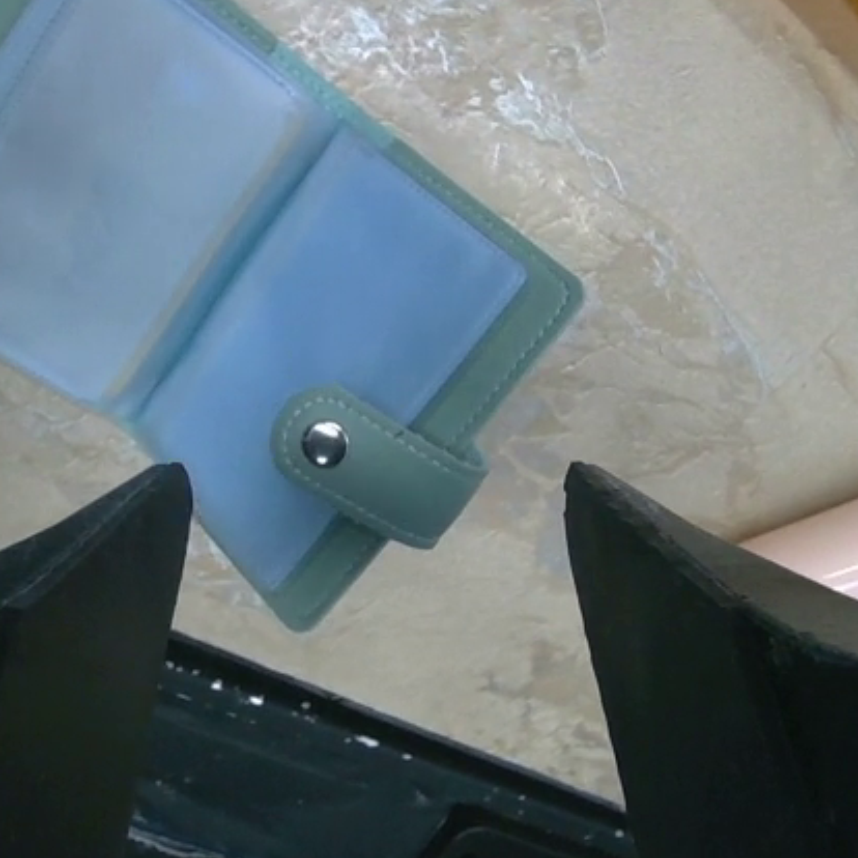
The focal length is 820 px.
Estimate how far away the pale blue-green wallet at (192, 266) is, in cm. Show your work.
Actual size ≈ 9.8 cm
Endpoints: (83, 402), (335, 91)
Size in pixels = √((335 − 83)² + (402 − 91)²) = 400 px
Depth = focal length × actual size / size in pixels = 820 × 9.8 / 400 = 20.1 cm
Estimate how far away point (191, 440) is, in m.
0.198
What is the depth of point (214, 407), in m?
0.197
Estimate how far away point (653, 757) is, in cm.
10.4
